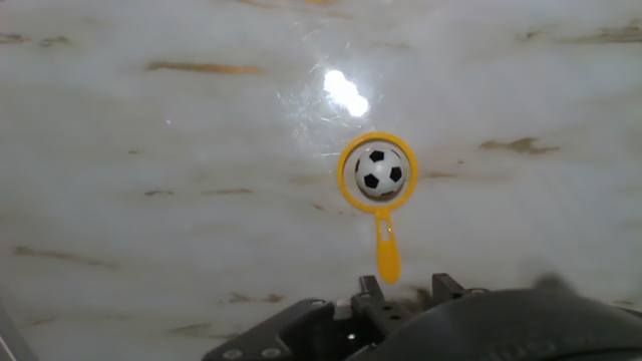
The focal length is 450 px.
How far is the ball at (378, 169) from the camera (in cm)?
30.9
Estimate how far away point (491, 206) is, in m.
0.335
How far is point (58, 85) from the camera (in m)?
0.357
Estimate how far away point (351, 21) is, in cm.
34.5
